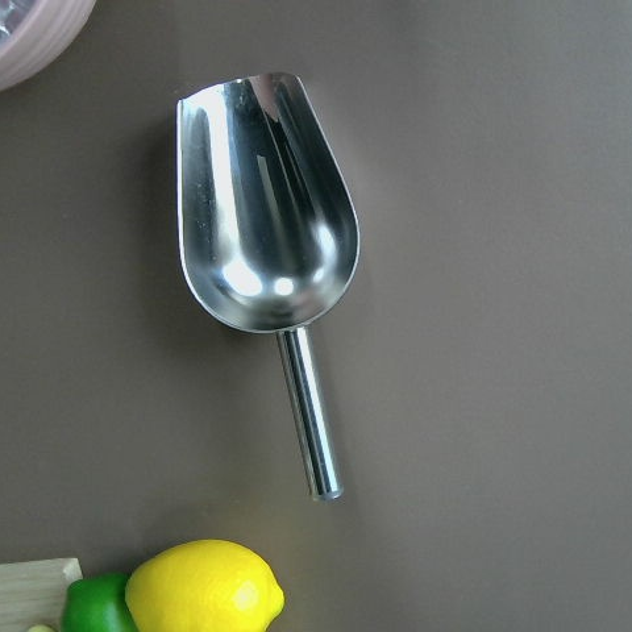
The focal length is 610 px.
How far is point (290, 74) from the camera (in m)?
0.351
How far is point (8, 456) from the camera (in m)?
0.388
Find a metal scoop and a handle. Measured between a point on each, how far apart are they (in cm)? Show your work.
Metal scoop: pixel (267, 220), depth ≈ 34.3 cm
Handle: pixel (296, 349), depth ≈ 32.7 cm
Difference in the image plane ≈ 7.4 cm
Depth difference = 34.3 - 32.7 = 1.6 cm
Straight-line distance = sqrt(difference in the image plane^2 + depth difference^2) = sqrt(7.4^2 + 1.6^2) = 7.6 cm
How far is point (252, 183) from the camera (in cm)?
34.1
